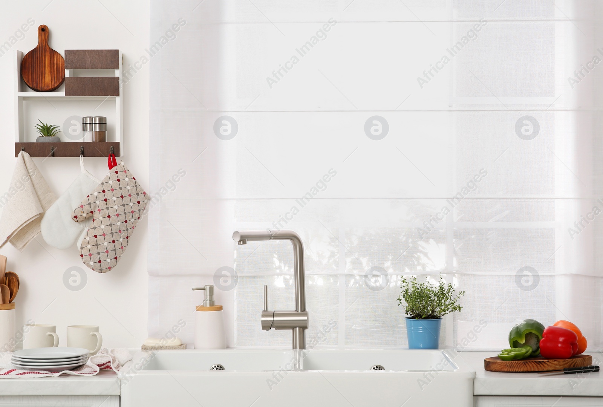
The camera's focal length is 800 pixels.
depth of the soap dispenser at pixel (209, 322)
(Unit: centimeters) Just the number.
218.5
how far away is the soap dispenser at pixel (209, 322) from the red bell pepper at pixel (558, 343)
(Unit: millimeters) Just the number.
917
